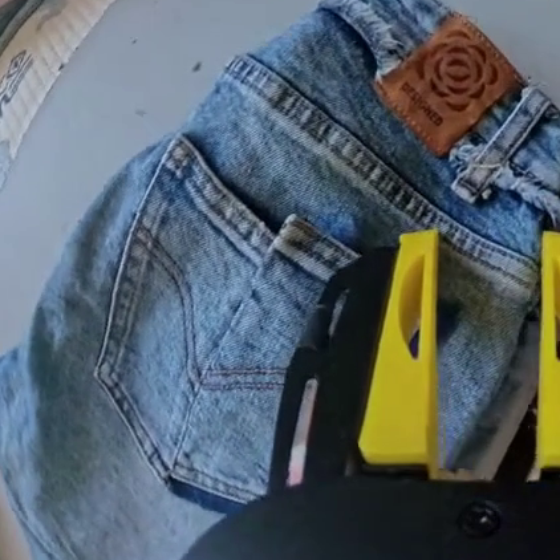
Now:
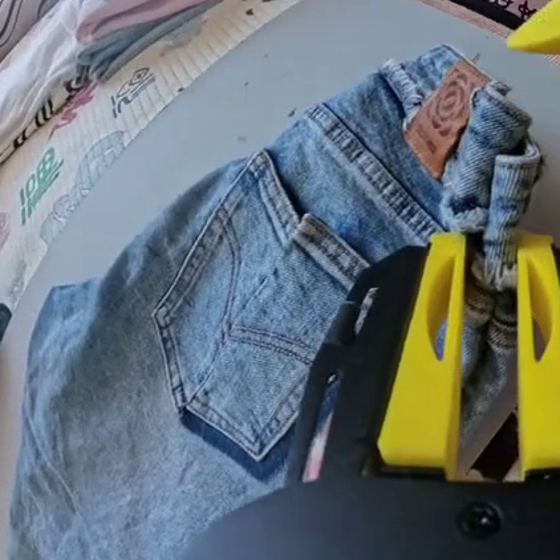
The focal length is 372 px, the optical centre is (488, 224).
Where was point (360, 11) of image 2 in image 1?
out of view
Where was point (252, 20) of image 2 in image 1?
out of view
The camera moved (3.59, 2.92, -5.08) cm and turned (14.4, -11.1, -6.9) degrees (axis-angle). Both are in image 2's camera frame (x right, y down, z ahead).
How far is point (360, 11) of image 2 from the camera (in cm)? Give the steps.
In image 1: out of view, so can't triangulate
Estimated depth: about 35.6 cm
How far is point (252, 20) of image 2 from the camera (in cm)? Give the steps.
In image 1: out of view, so can't triangulate
Estimated depth: about 36.8 cm
